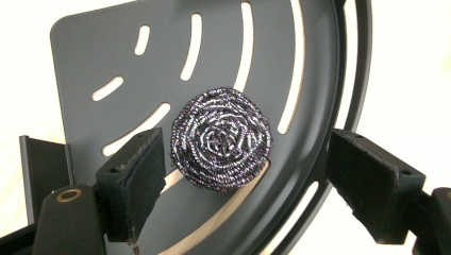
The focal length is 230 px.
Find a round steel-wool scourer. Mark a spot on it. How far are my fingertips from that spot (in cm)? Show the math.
Where the fingertips would meet: at (245, 142), depth ≈ 11.4 cm
Round steel-wool scourer: at (221, 137), depth ≈ 12.3 cm
Forward = object depth - fingertip depth = 12.3 - 11.4 = 0.9 cm
Right of the fingertips ≈ -1.2 cm
Down from the fingertips ≈ -0.2 cm
Total distance = √(forward² + right² + down²) = √(0.9² + (-1.2)² + (-0.2)²) = 1.5 cm
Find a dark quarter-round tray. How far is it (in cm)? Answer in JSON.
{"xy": [96, 48], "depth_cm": 17.5}
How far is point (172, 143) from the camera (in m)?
0.129
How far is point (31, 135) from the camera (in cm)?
16.2
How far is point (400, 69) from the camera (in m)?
0.179
